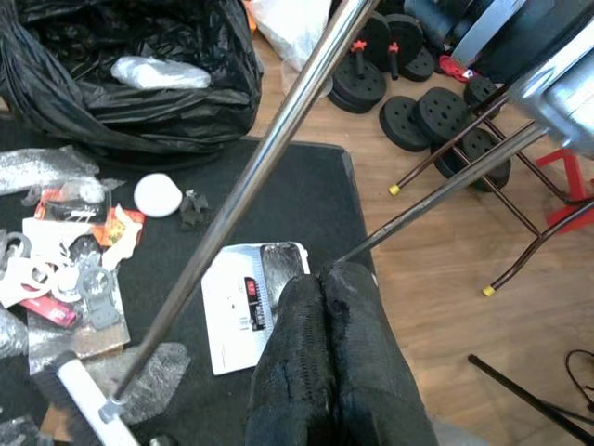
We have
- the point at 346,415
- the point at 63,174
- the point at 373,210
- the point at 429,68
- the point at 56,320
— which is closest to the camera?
the point at 346,415

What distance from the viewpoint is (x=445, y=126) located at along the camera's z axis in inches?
48.92

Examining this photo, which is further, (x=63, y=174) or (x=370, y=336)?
(x=63, y=174)

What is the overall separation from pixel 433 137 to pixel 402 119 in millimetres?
118

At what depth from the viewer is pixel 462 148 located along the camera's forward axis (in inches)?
47.14

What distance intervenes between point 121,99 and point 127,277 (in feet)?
1.15

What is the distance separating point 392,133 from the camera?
47.55 inches

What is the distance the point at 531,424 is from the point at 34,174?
52.54 inches

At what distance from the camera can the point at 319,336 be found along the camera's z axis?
0.07 metres

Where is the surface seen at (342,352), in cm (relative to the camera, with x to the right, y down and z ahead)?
(0.7, 2.3, 6.6)

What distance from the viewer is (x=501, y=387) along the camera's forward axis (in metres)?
1.00

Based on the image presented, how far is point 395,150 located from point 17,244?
1.02m

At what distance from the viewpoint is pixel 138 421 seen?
26.69 inches

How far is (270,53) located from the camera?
1190mm

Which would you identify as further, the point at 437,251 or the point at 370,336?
the point at 437,251

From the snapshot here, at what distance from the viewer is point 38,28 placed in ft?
2.29

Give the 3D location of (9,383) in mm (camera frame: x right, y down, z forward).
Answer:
(-495, 274, 626)

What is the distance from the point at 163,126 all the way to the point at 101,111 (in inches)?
4.71

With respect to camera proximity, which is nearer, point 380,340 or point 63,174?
point 380,340

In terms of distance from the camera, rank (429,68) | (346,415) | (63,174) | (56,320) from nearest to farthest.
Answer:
(346,415)
(56,320)
(63,174)
(429,68)

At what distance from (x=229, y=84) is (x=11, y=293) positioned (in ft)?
1.95

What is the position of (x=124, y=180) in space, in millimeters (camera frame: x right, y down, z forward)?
(-401, -91, 836)

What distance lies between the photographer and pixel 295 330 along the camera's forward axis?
0.239 feet
